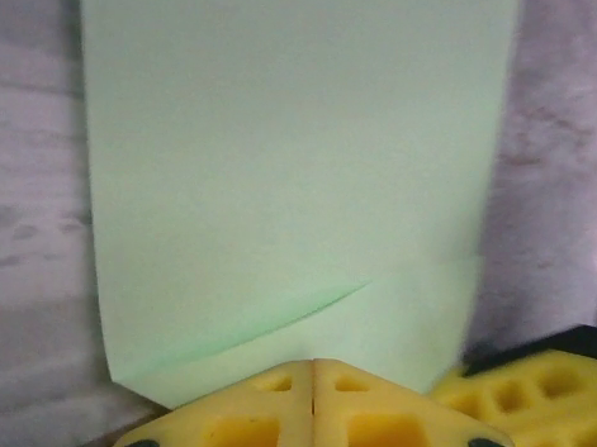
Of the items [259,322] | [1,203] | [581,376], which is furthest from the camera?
[581,376]

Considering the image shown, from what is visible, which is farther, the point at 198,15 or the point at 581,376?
the point at 581,376

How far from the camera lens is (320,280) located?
103 millimetres

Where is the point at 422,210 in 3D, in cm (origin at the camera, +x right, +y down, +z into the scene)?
(3.1, -0.3, 12.3)

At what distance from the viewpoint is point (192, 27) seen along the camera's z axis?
7.3cm

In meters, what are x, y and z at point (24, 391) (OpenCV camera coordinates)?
(-0.036, 0.022, 0.066)

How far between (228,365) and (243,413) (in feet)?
0.052

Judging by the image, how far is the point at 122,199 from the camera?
0.232 feet

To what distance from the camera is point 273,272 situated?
9.4 cm

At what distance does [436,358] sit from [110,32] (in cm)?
11.6

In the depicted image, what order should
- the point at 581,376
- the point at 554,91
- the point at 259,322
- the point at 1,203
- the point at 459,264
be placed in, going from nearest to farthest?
1. the point at 1,203
2. the point at 259,322
3. the point at 581,376
4. the point at 459,264
5. the point at 554,91

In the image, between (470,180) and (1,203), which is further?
(470,180)

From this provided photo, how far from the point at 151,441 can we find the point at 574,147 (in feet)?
0.587

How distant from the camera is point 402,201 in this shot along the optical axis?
116mm

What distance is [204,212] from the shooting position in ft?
0.267

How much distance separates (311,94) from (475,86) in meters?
0.059

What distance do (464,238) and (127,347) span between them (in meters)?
0.097

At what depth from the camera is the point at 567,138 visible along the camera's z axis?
0.579 ft

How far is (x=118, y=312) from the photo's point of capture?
7.3 cm

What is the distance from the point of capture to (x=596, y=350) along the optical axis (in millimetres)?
127

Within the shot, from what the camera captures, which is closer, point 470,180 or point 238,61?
point 238,61

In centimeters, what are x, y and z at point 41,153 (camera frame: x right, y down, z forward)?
(-3.2, -0.9, 6.2)

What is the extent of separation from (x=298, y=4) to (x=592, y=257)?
19.6cm
